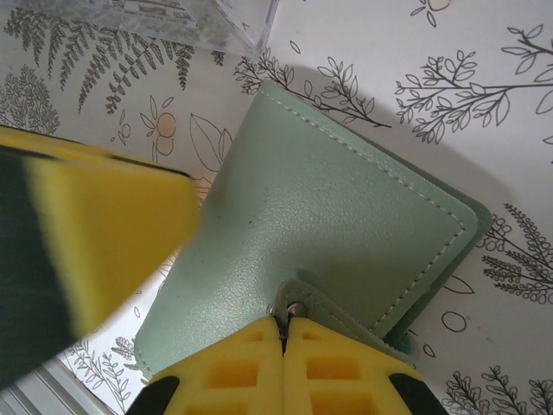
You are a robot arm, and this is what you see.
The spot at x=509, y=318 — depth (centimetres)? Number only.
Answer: 8.9
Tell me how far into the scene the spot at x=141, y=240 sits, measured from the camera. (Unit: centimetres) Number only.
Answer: 7.2
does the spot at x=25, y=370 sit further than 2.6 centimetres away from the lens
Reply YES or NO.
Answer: YES
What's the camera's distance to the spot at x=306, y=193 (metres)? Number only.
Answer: 0.096
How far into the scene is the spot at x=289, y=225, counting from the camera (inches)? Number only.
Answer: 3.9
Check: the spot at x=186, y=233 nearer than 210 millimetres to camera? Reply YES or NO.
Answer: YES
